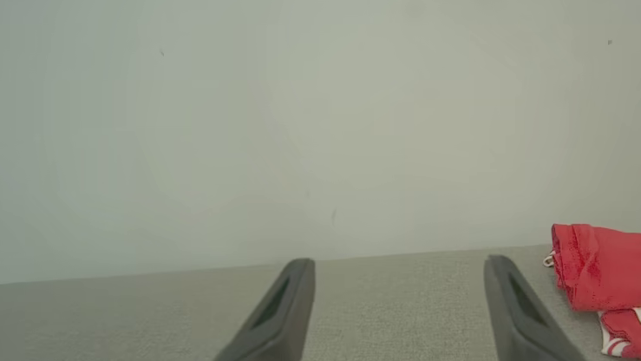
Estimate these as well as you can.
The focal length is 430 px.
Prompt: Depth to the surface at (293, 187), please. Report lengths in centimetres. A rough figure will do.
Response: approximately 65 centimetres

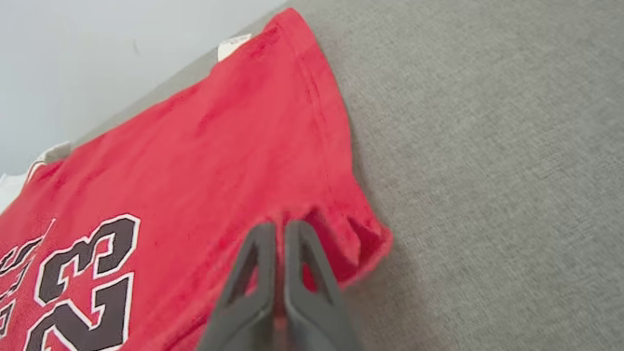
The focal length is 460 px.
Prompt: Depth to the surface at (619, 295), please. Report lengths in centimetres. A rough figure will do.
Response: approximately 14 centimetres

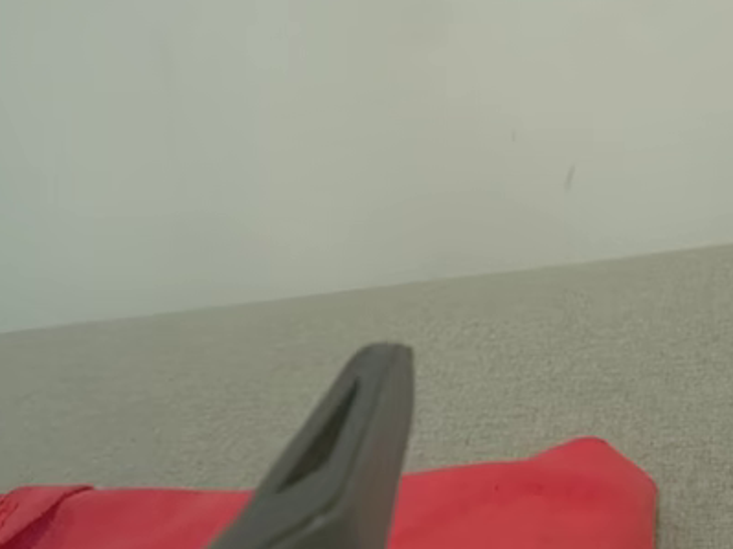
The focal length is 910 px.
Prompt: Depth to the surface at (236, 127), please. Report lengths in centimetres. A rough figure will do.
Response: approximately 71 centimetres

